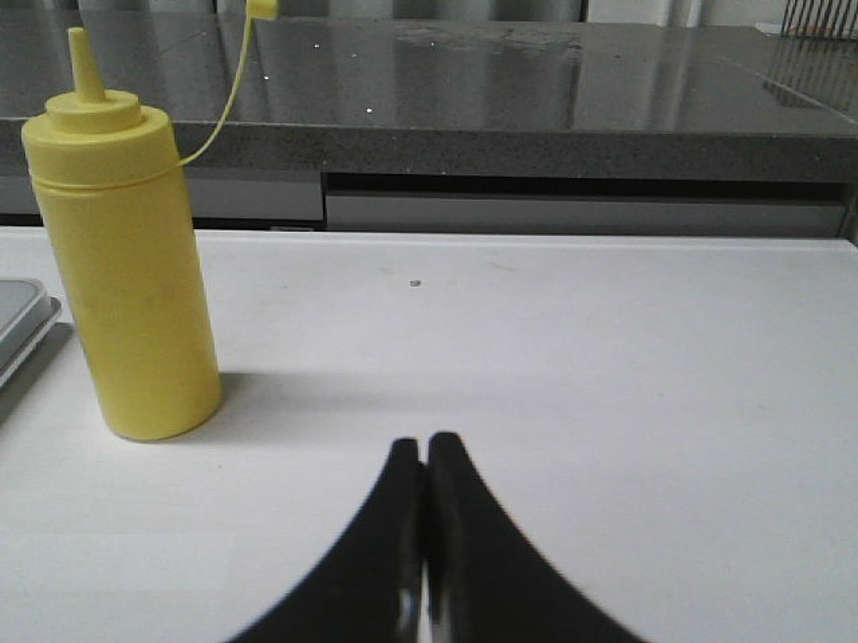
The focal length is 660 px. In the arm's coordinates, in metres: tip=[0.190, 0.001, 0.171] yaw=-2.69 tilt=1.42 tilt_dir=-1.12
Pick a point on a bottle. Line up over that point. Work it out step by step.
Bottle: at (102, 154)
Where the gripper would land: below the image
Error right in the image ≈ -0.135 m
Error up in the image ≈ 0.180 m
Image right, in the arm's axes = (cos(yaw), sin(yaw)) = (cos(-2.69), sin(-2.69)) = (-0.900, -0.436)
Image up, in the arm's axes = (-sin(yaw), cos(yaw)) = (0.436, -0.900)
Move = error right * image right + error up * image up = -0.135 * (-0.900, -0.436) + 0.180 * (0.436, -0.900) = (0.200, -0.103) m
New position = tip + move = (0.190, 0.001) + (0.200, -0.103) = (0.390, -0.102) m
Length of the move = sqrt(0.200^2 + (-0.103)^2) = 0.225 m
Lined up to begin with (within 0.02 m)? 0.225 >= 0.02, so no
